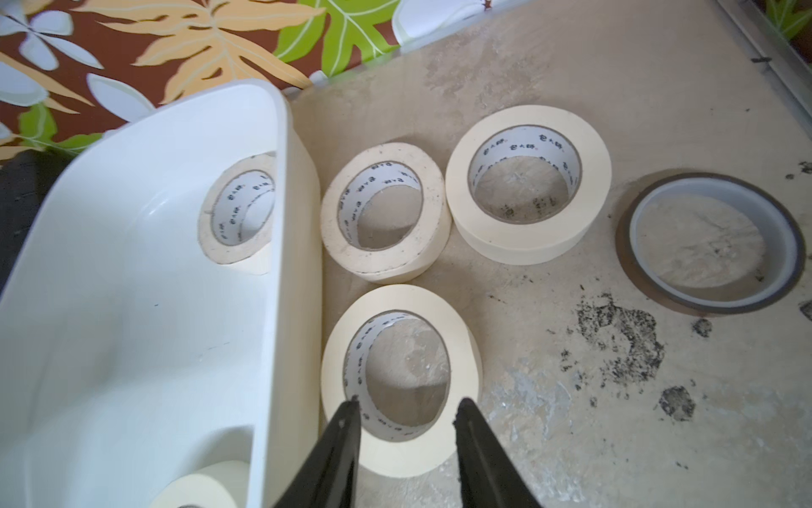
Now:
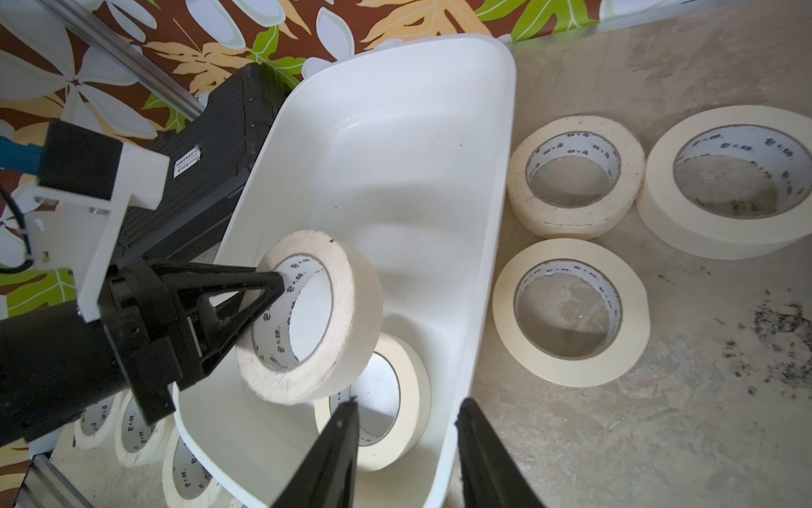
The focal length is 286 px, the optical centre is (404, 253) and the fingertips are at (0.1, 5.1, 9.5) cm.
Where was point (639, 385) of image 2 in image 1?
[496, 432]
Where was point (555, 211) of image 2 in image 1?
[370, 257]
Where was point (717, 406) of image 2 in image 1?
[569, 431]
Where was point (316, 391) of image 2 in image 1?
out of view
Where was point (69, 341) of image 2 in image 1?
out of view
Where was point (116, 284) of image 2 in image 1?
out of view
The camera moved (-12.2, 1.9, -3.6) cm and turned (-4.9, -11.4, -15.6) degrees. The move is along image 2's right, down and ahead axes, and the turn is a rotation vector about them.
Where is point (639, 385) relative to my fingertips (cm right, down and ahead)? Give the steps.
Same point in image 1: (496, 432)
Lens distortion: small
Corrected for the turn = (496, 432) rotated by (4.9, 11.4, 15.6) degrees = (505, 436)
Parallax in x = 505 - 639 = -134 px
Pixels from centre = 505 - 404 = 101 px
Depth = (focal length × move right - pixels from centre × move ahead) / parallax = (286 × (-12.2) - 101 × (-3.6)) / (-134) = (-3489.2 - (-363.6)) / (-134) = -3125.6 / (-134) = 23.3 cm
Right of the camera ≈ 19.2 cm
Down from the camera ≈ 10.1 cm
Offset = (right, down, depth) - fingertips = (19.2, 10.1, 23.3) - (0.1, 5.1, 9.5) = (19.1, 5.0, 13.8) cm
If I closed now, would that point be between the fingertips? no
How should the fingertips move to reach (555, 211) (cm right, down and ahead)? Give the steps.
Same point in image 1: (370, 257)
Lens distortion: small
Corrected for the turn = (370, 257) rotated by (4.9, 11.4, 15.6) degrees = (430, 231)
Parallax in x = 430 - 555 = -125 px
Pixels from centre = 430 - 404 = 26 px
Depth = (focal length × move right - pixels from centre × move ahead) / parallax = (286 × (-12.2) - 26 × (-3.6)) / (-125) = (-3489.2 - (-93.6)) / (-125) = -3395.6 / (-125) = 27.2 cm
Right of the camera ≈ 14.4 cm
Down from the camera ≈ -3.7 cm
Offset = (right, down, depth) - fingertips = (14.4, -3.7, 27.2) - (0.1, 5.1, 9.5) = (14.3, -8.8, 17.7) cm
If I closed now, would that point be between the fingertips? no
